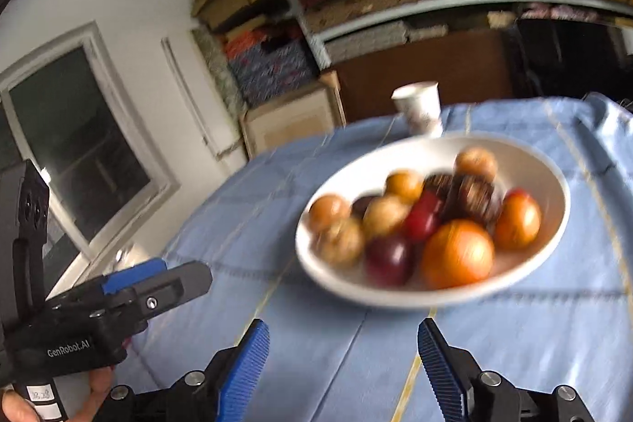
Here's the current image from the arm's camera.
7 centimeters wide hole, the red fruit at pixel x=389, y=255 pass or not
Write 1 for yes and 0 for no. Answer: 1
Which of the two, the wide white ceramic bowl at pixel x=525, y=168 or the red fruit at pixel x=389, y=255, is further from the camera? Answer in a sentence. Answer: Out of the wide white ceramic bowl at pixel x=525, y=168 and the red fruit at pixel x=389, y=255, the one further from the camera is the wide white ceramic bowl.
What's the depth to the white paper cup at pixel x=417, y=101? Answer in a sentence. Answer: The distance between the lens and the white paper cup at pixel x=417, y=101 is 36.5 centimeters.
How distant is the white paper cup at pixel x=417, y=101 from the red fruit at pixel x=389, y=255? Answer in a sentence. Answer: The white paper cup at pixel x=417, y=101 lies at a distance from the red fruit at pixel x=389, y=255 of about 29.9 centimeters.
